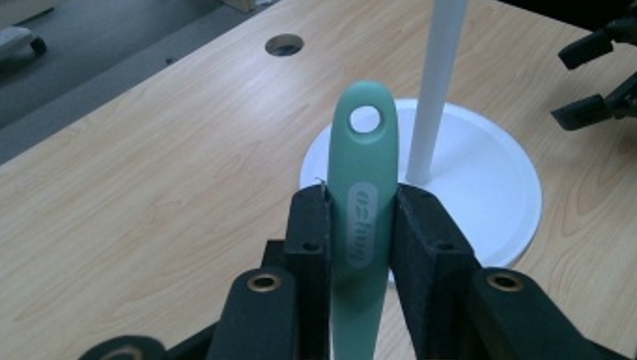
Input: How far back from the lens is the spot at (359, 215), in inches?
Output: Approx. 3.9 inches.
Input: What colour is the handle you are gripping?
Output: Muted green
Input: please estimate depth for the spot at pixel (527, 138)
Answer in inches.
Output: Approx. 15.5 inches.
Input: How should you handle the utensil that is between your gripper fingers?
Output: Keep a firm, steady grip on its handle so it doesn't twist or slip.
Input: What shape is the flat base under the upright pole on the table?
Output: The base is round, like a flat disc.
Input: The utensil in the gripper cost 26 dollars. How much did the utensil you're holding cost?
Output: It cost 26 dollars.
